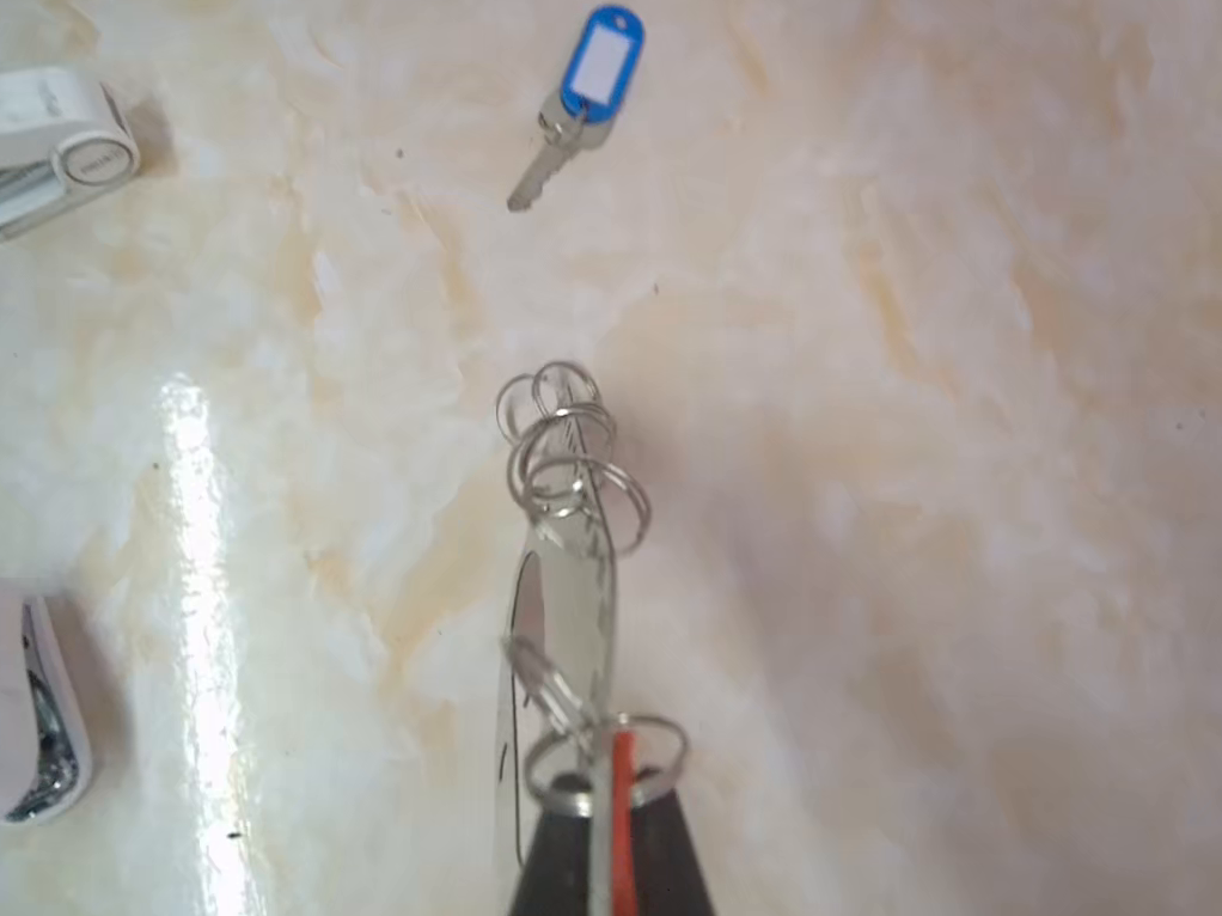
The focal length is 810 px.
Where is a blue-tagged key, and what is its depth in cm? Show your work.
Pixel: (582, 105)
Endpoints: (543, 188), (627, 9)
Size in pixels = √((627 − 543)² + (188 − 9)²) = 198 px
Actual size ≈ 7.6 cm
Distance from the camera = focal length × actual size / size in pixels = 810 × 7.6 / 198 = 31.1 cm
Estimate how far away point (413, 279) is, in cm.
27.5
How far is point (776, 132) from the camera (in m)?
0.295
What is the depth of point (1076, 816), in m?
0.230
